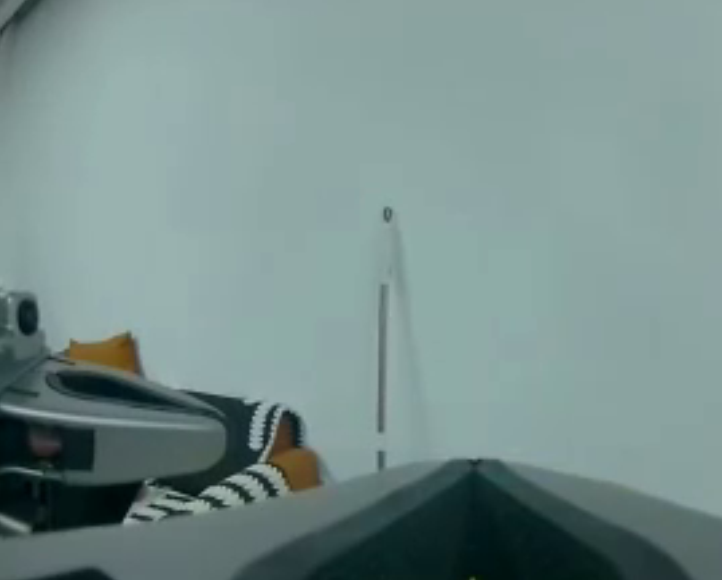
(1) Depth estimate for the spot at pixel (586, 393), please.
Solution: roughly 73.5 centimeters
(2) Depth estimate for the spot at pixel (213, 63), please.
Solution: roughly 117.2 centimeters
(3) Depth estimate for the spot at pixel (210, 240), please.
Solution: roughly 121.5 centimeters
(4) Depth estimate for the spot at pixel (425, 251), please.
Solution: roughly 88.2 centimeters
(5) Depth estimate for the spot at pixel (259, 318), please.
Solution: roughly 114.6 centimeters
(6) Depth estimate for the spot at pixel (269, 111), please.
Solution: roughly 106.8 centimeters
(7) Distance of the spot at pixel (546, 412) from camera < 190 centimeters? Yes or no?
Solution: yes
